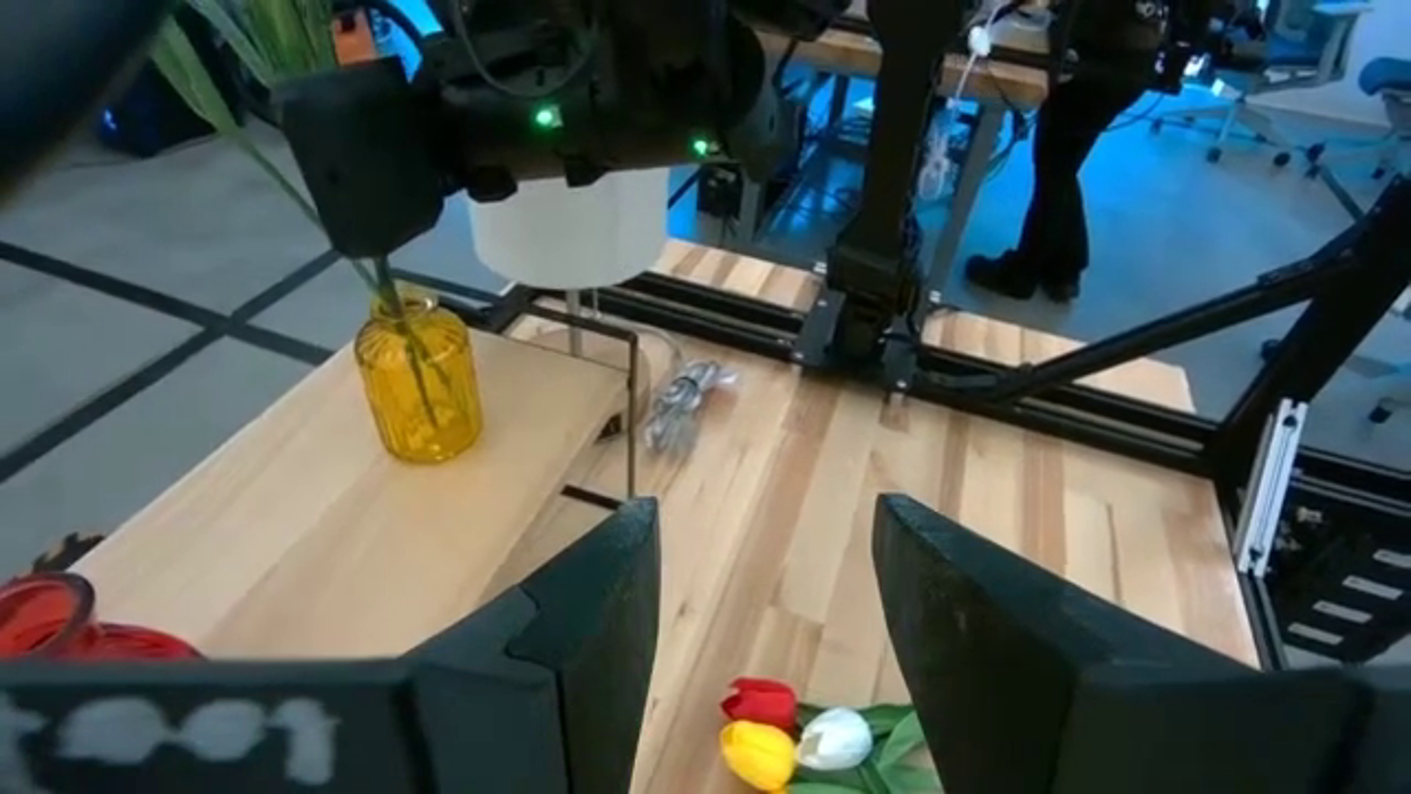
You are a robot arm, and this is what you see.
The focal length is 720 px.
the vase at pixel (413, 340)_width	0.058 m.
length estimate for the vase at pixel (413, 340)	0.096 m.
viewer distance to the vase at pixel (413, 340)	0.384 m.
